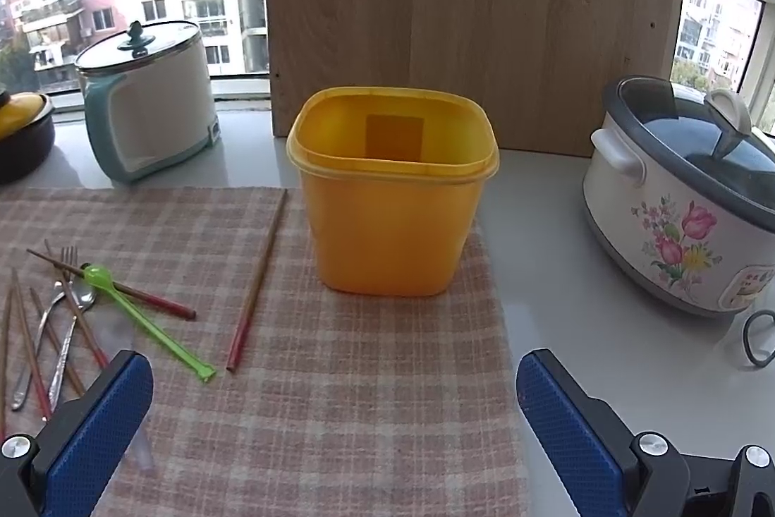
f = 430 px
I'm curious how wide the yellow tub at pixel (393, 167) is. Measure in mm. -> Approximately 120 millimeters.
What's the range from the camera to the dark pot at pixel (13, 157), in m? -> Its depth is about 0.488 meters.
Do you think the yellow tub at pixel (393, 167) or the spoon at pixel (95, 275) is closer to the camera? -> The nearer one is the yellow tub.
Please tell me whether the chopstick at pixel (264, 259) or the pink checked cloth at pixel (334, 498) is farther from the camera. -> The chopstick is farther.
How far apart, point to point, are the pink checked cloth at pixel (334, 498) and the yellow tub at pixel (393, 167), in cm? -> It comes to 21.4 centimeters.
